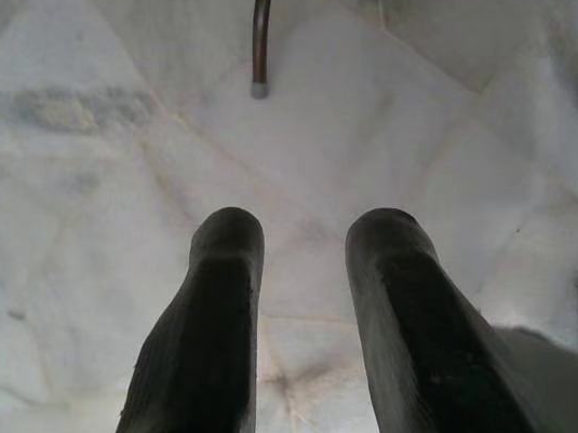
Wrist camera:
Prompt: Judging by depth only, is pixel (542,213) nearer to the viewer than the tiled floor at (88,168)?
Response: Yep.

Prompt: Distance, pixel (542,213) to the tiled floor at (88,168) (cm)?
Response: 66.2

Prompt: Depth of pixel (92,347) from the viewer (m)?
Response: 0.708

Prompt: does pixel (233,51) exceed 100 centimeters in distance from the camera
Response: Nope.

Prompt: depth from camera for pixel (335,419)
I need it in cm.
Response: 64.0

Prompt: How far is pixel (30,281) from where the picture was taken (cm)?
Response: 72.7

